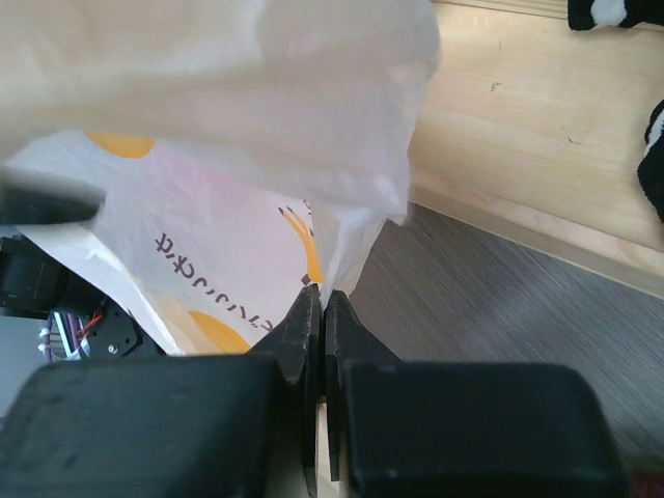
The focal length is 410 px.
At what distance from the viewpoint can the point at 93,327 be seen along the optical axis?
19.64 inches

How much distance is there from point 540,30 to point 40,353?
0.716 m

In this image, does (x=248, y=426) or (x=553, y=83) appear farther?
(x=553, y=83)

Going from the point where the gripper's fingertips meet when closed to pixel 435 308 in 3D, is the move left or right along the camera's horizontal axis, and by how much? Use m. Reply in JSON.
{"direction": "right", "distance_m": 0.095}

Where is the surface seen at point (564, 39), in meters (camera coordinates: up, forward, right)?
(0.197, 0.380, 0.218)

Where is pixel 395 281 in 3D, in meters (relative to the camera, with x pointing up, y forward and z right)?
(-0.032, 0.387, 0.059)

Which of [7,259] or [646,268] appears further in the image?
[7,259]

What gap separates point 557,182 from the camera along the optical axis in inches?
13.83

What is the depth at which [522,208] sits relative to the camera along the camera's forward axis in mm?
314

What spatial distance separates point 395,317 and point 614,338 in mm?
174

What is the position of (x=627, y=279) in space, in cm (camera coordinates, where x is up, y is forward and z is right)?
(-2.4, 30.7, 22.4)

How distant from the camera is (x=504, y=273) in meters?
0.354

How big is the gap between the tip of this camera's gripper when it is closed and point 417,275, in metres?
0.246

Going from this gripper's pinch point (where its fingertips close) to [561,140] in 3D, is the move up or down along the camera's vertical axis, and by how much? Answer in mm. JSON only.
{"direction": "up", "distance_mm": 114}

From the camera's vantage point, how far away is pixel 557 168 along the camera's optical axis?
35.4 cm

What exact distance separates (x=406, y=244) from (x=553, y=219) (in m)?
0.132

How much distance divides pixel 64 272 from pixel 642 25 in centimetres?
61.4

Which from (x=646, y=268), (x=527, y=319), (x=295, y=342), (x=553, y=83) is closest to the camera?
(x=295, y=342)

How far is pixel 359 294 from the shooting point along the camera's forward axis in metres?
0.397

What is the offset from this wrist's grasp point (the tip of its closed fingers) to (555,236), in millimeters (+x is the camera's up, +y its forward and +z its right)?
(27, 151, 168)

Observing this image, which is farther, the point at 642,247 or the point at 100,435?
the point at 642,247

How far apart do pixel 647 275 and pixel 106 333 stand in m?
0.540

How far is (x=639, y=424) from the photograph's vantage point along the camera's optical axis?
0.293 m

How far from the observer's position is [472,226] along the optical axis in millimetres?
374

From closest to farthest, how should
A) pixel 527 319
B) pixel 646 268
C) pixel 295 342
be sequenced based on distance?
pixel 295 342 < pixel 646 268 < pixel 527 319

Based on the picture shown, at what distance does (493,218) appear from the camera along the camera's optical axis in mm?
329
